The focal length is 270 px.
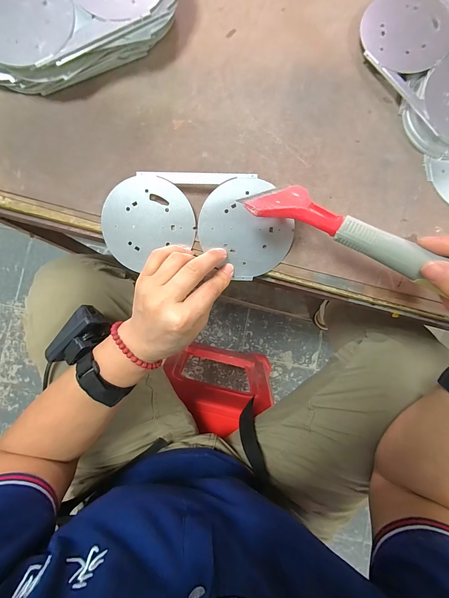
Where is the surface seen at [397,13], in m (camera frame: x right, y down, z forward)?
(0.184, -0.304, 0.283)

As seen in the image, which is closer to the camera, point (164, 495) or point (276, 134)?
point (164, 495)

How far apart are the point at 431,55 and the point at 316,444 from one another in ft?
1.568

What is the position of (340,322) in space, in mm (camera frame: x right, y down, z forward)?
(237, 47, 543)

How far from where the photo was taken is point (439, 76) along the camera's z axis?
0.277 meters

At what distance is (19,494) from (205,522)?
16.8 cm

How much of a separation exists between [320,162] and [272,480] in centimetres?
41.8

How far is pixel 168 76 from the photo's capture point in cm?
28.0

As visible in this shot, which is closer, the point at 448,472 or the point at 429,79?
the point at 448,472

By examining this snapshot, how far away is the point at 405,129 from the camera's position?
11.28 inches

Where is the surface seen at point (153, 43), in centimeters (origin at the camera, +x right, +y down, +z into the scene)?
(-7.5, -27.0, 28.0)

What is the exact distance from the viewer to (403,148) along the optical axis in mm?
285

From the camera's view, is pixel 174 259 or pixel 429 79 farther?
pixel 429 79

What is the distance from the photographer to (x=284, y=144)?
11.10 inches

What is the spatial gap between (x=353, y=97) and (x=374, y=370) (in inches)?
12.72

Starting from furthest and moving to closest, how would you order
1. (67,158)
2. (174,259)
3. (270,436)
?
(270,436), (67,158), (174,259)

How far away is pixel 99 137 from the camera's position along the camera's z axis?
0.273 metres

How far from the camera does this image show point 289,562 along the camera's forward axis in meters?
0.212

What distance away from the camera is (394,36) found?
28.2cm

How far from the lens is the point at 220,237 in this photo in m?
0.271

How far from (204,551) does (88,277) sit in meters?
0.293

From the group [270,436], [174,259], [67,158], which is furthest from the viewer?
[270,436]

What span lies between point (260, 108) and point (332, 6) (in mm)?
147
